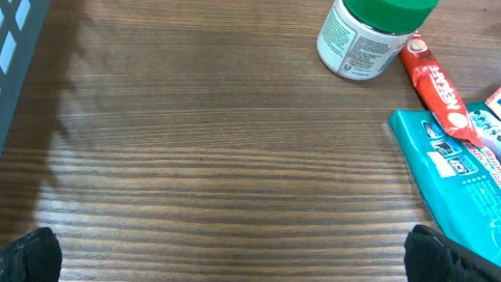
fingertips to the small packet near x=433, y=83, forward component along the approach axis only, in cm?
20.4 cm more.
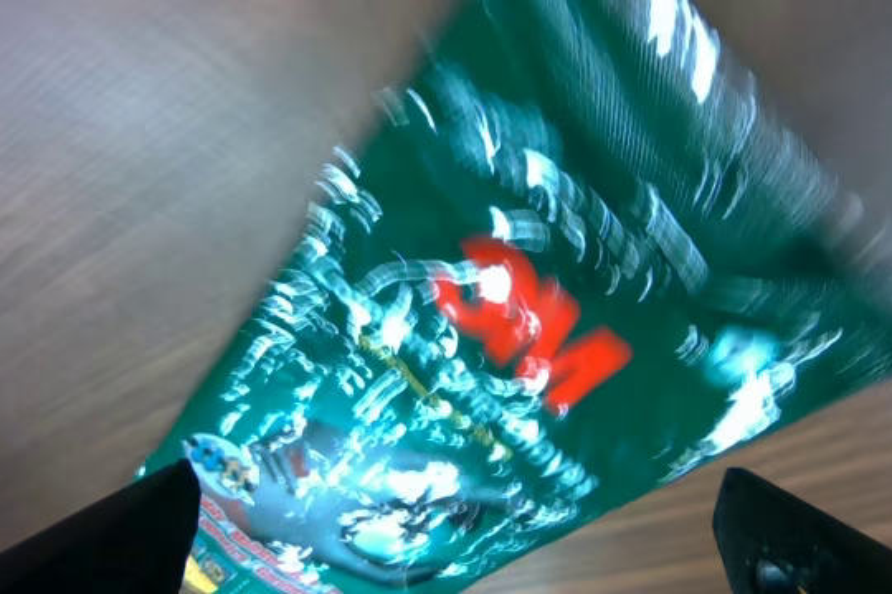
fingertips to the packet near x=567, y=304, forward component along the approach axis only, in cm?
7.1 cm more.
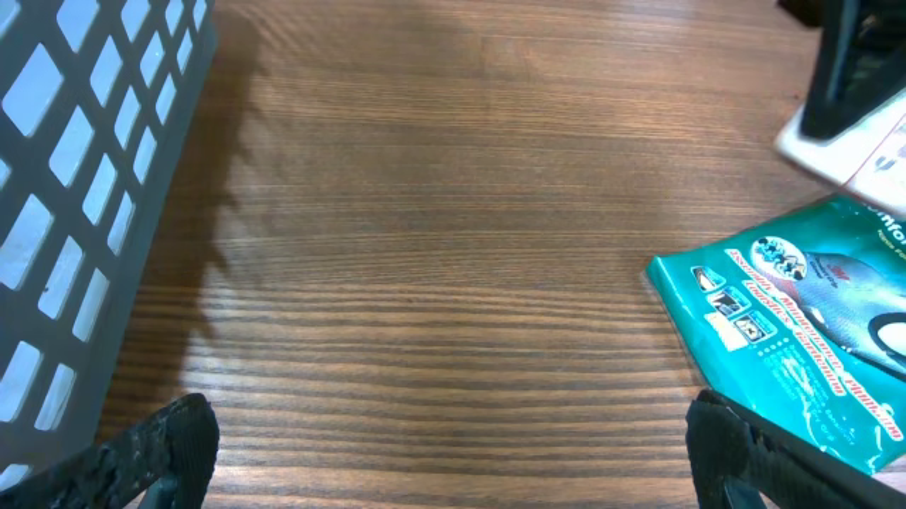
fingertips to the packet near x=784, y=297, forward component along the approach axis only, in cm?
14.7 cm more.
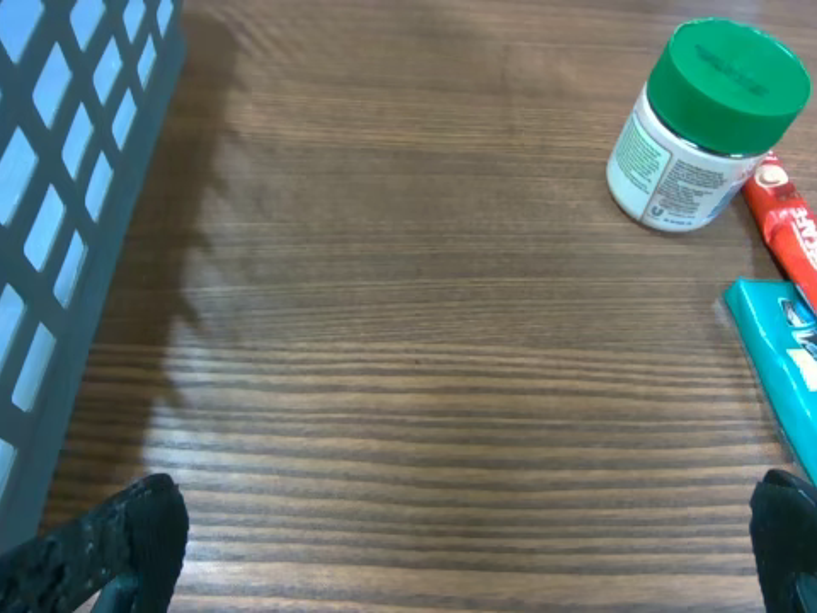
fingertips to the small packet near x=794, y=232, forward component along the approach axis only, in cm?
20.7 cm more.
